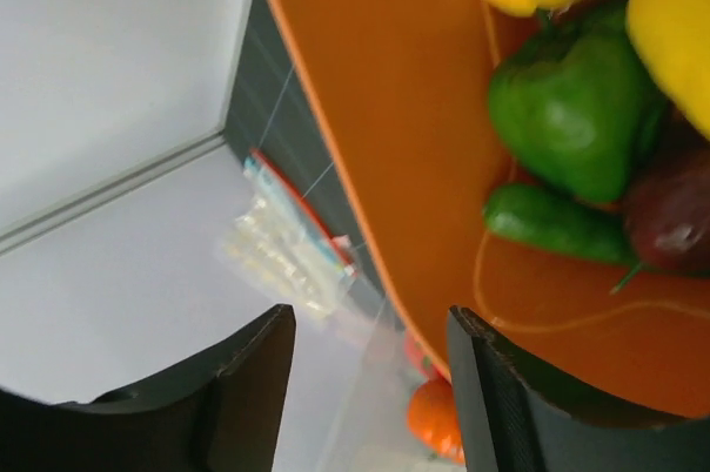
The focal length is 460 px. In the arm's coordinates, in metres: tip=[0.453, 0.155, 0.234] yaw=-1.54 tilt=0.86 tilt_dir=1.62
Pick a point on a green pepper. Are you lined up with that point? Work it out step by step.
Green pepper: at (570, 102)
Spot straight below the gripper: (592, 155)
Offset right in the image ≈ -0.015 m
Offset up in the image ≈ 0.021 m
Image right, in the arm's axes = (cos(yaw), sin(yaw)) = (cos(-1.54), sin(-1.54)) = (0.031, -1.000)
Image up, in the arm's axes = (-sin(yaw), cos(yaw)) = (1.000, 0.031)
Move = offset right * image right + offset up * image up = -0.015 * (0.031, -1.000) + 0.021 * (1.000, 0.031) = (0.021, 0.016) m
New position = tip + move = (0.453, 0.155) + (0.021, 0.016) = (0.474, 0.171) m
Length of the move = sqrt(0.021^2 + 0.016^2) = 0.026 m
Lined up (within 0.02 m)? 0.026 >= 0.02, so no
